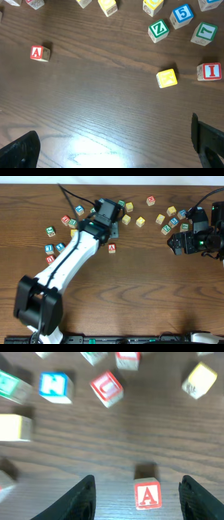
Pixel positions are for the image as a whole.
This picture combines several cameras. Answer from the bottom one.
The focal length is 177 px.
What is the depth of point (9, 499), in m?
0.223
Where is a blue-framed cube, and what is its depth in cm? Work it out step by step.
Pixel: (54, 385)
Opposite edges: (39, 387), (73, 388)
Size in the image = sqrt((73 - 39)^2 + (388 - 387)^2) = 34 px
True size ≈ 4.1 cm
Depth = focal length * true size / size in the image = 177 * 4.1 / 34 = 21.3 cm
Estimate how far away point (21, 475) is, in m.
0.228
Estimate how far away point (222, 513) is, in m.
0.058
